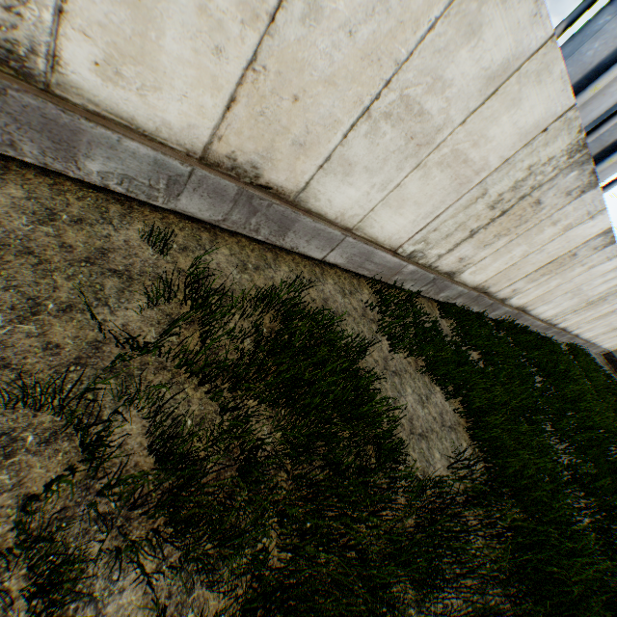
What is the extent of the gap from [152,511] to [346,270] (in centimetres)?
475

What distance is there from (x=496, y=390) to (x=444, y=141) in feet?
17.7

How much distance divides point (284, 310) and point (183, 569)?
2546 millimetres

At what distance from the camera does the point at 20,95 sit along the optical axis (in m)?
2.37

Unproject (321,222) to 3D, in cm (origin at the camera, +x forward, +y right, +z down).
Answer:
(444, 19, -124)

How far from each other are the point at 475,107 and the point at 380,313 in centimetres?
332

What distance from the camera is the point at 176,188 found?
3375 millimetres

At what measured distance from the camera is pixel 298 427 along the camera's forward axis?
3027 millimetres

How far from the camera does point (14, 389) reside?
2.02 metres

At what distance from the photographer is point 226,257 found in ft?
13.1

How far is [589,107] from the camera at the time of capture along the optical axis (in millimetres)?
11977

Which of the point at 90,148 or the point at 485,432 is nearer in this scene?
the point at 90,148

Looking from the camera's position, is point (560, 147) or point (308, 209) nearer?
point (308, 209)

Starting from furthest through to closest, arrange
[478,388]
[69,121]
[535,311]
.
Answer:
[535,311], [478,388], [69,121]

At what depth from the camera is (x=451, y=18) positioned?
2.74 meters

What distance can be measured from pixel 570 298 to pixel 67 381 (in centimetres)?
1448

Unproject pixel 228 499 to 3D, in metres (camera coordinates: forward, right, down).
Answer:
(2.47, -0.64, 1.53)

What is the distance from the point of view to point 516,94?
3561mm

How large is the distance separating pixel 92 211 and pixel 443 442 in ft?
18.4

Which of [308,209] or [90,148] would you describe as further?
[308,209]

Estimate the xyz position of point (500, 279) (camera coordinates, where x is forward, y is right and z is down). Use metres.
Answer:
(8.02, 5.00, -0.76)

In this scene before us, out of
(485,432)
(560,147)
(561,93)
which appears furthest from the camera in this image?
(485,432)

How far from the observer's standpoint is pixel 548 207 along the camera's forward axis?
18.9ft
